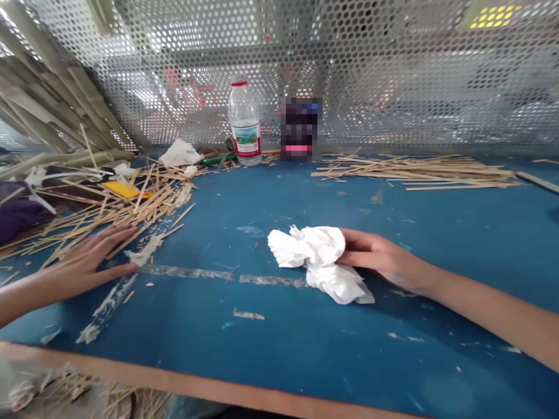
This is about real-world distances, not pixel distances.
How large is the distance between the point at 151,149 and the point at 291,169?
436 millimetres

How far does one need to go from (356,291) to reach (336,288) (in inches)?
0.84

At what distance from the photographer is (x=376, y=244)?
232 millimetres

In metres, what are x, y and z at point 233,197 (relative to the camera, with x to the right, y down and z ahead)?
(-0.098, -0.033, 0.376)

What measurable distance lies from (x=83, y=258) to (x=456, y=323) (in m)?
0.465

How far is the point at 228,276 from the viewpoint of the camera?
0.807ft

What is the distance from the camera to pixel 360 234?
23.9 cm

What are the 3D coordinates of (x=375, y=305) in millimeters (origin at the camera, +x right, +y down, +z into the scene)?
(110, 151, 236)

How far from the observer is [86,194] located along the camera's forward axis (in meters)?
0.350

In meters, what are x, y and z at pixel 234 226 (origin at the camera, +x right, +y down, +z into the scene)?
(-0.081, 0.040, 0.316)

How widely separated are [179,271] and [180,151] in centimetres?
42.8

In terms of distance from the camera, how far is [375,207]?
0.374 m

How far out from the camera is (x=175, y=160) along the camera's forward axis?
18.36 inches

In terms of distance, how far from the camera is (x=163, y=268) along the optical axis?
247 mm

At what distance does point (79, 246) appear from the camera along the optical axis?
23.6 cm

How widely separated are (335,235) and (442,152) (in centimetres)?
50.6

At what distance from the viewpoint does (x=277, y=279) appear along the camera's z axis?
0.250 meters

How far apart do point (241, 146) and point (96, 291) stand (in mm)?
427
